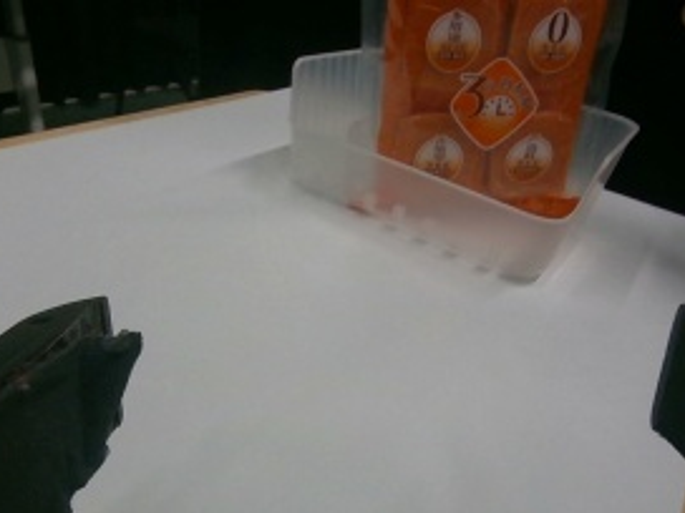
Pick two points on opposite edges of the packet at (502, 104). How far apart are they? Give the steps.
True size ≈ 13.3 cm
Edge pixels: (384, 98), (580, 109)
Apparent size = √((580 − 384)² + (109 − 98)²) = 196 px
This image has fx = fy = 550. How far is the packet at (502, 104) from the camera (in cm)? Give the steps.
Distance from the camera = focal length × true size ÷ apparent size = 550 × 13.3 ÷ 196 = 37.3 cm
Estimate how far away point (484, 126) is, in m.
0.382
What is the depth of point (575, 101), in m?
0.357
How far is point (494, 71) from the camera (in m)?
0.363
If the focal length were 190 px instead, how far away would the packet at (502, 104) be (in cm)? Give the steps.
Distance from the camera = focal length × true size ÷ apparent size = 190 × 13.3 ÷ 196 = 12.9 cm
